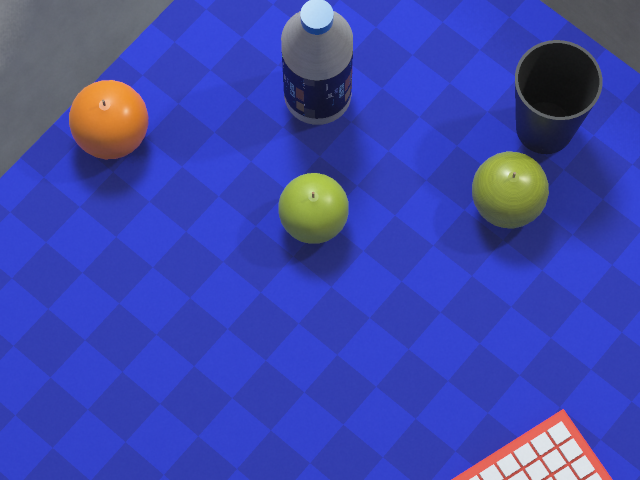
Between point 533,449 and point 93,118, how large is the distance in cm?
52.1

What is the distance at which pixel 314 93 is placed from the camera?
1.732m

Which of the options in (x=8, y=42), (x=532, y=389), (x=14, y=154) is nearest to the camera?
(x=532, y=389)

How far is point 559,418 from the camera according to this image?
1.687 m

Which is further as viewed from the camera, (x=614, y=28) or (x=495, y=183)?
(x=614, y=28)

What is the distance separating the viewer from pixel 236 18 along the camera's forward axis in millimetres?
1842

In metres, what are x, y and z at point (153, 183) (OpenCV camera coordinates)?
(-0.164, -0.056, 1.782)

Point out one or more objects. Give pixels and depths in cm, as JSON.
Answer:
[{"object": "cup", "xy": [555, 93], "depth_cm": 178.8}]

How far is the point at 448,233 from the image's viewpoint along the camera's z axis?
1764 mm

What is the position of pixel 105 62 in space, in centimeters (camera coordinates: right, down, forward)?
(-30.3, -25.1, 255.7)

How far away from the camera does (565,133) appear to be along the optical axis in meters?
1.728

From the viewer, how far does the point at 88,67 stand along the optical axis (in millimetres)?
2520

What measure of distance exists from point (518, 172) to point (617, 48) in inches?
29.75

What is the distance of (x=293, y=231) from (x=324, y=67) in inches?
6.30

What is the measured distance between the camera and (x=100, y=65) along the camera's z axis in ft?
8.365

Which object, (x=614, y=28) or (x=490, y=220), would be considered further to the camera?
(x=614, y=28)

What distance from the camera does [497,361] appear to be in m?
1.720

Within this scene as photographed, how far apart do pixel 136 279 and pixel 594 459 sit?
1.534 ft
